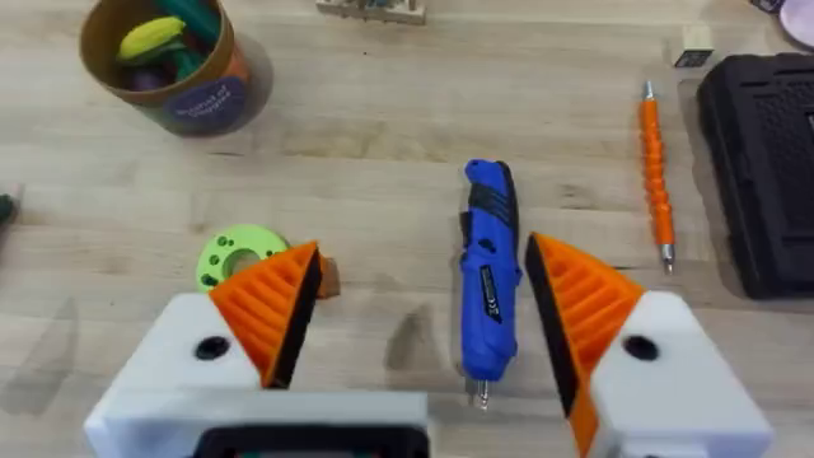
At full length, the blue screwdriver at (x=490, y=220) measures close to 7.9 inches.
